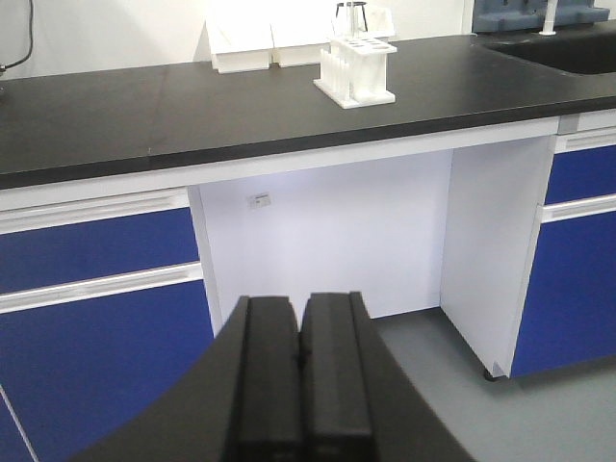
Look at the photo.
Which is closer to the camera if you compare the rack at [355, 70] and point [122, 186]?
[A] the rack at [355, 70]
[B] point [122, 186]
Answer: B
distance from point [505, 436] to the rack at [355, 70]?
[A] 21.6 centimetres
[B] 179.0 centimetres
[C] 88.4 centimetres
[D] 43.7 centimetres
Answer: C
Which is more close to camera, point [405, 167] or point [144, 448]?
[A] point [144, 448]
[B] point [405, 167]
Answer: A
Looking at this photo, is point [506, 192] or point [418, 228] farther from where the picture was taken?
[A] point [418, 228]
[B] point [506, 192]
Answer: A
